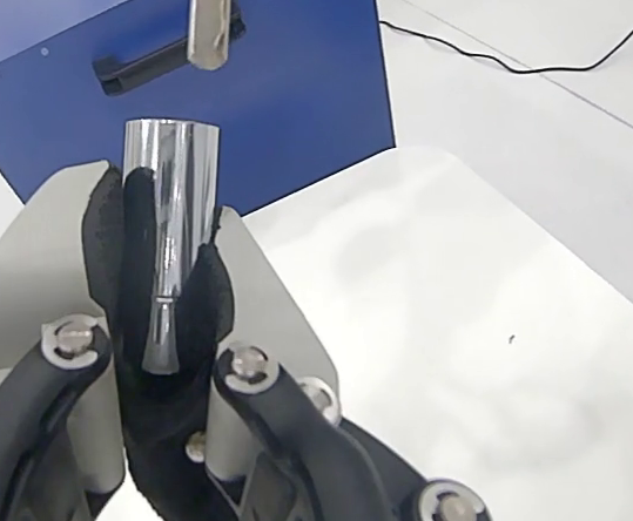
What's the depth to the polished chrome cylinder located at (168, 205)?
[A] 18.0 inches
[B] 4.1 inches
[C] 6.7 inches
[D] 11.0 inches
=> [B]
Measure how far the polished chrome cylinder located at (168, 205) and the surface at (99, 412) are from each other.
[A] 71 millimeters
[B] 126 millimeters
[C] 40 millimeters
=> [C]
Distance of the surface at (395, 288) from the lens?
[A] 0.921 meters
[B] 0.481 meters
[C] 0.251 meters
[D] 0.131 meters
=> [B]
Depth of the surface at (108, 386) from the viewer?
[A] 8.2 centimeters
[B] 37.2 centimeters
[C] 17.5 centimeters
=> [A]
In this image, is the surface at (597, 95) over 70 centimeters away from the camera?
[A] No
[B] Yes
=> [B]
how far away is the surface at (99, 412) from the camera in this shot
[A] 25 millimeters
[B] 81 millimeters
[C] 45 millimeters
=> [B]
